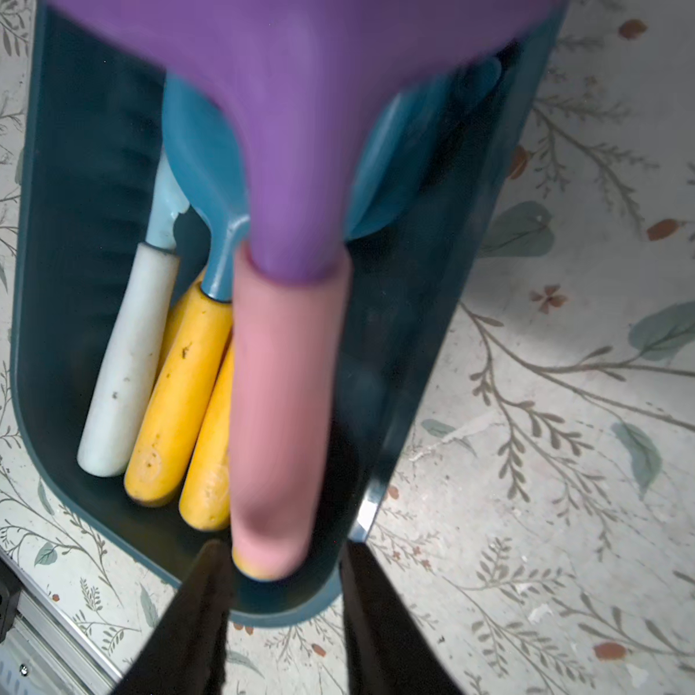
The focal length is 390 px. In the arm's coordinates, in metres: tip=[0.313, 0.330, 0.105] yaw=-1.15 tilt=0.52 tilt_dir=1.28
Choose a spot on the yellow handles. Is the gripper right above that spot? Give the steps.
Yellow handles: pixel (180, 386)
Going straight down, the gripper lands at: (376, 432)
Gap right in the picture ≈ -0.071 m
Gap up in the picture ≈ 0.025 m
Picture right, in the arm's axes = (cos(yaw), sin(yaw)) = (cos(-1.15), sin(-1.15)) = (0.408, -0.913)
Picture up, in the arm's axes = (-sin(yaw), cos(yaw)) = (0.913, 0.408)
Move = gap right × picture right + gap up × picture up = -0.071 × (0.408, -0.913) + 0.025 × (0.913, 0.408) = (-0.006, 0.075) m
New position = tip + move = (0.313, 0.330) + (-0.006, 0.075) = (0.307, 0.405) m
Distance to move = √((-0.006)² + 0.075²) = 0.075 m
Lined up (within 0.02 m)? 0.075 ≥ 0.02, so no
